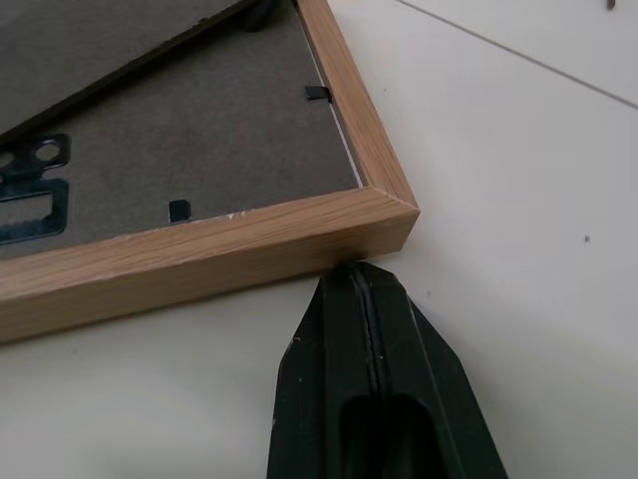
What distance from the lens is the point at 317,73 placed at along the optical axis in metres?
0.111

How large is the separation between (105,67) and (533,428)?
0.139m

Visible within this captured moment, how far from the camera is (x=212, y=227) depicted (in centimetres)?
7.9

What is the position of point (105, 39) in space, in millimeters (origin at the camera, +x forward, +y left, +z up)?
(115, 62, 59)

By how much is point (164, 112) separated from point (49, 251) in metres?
0.047

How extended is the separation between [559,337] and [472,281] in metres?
0.023

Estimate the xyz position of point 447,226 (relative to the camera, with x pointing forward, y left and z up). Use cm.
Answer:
(10.6, -3.6, 0.4)

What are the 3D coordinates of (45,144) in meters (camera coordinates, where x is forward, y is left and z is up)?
(0.102, 0.071, 0.025)

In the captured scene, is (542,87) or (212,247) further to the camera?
(542,87)

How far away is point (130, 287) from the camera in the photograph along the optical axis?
0.078 metres

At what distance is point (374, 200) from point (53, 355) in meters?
0.084

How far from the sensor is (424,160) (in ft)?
0.383

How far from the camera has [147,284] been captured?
7.8 centimetres

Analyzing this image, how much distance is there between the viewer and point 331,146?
3.91 inches

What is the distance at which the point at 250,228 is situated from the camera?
79mm

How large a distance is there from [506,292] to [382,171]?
0.144ft

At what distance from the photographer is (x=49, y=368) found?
0.301 ft

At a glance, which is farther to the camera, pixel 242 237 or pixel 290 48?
pixel 290 48

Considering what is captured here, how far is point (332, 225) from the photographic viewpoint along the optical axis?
3.15 inches

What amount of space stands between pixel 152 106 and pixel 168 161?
0.80 inches
